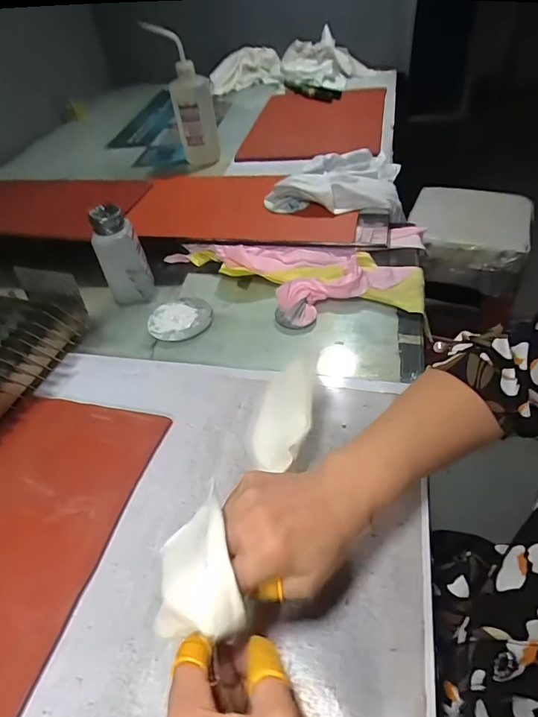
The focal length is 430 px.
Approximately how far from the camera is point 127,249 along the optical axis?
1.783 ft

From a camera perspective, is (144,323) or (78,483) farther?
(144,323)

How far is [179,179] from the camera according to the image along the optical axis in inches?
33.82

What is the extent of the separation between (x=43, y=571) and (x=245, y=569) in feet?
0.660

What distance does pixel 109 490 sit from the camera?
0.392 m

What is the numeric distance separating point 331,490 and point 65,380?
37.0 centimetres

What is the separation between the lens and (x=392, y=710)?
269 mm

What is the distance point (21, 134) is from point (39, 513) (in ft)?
5.415

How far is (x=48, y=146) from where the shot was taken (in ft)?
5.220

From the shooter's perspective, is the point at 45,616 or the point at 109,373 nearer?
the point at 45,616

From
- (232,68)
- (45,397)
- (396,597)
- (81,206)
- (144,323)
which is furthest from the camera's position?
(232,68)

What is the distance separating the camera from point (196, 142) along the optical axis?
0.839 meters

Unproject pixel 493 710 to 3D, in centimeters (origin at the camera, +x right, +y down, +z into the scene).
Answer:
(10.0, 15.6, 19.0)

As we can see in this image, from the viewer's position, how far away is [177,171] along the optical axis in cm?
92.0

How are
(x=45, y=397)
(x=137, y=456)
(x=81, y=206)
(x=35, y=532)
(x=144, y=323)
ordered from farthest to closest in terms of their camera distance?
(x=81, y=206) > (x=144, y=323) > (x=45, y=397) > (x=137, y=456) > (x=35, y=532)

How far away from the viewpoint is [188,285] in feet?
2.078

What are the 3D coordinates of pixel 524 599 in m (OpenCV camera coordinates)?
(0.121, 0.114, 0.203)

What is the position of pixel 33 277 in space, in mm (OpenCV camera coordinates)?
(-280, -96, 512)

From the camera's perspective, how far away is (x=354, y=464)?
30.3 cm

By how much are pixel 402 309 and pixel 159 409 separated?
315 millimetres

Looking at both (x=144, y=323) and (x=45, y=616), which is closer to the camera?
(x=45, y=616)

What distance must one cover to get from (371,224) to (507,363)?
39.6 cm

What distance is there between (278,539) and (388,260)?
0.493m
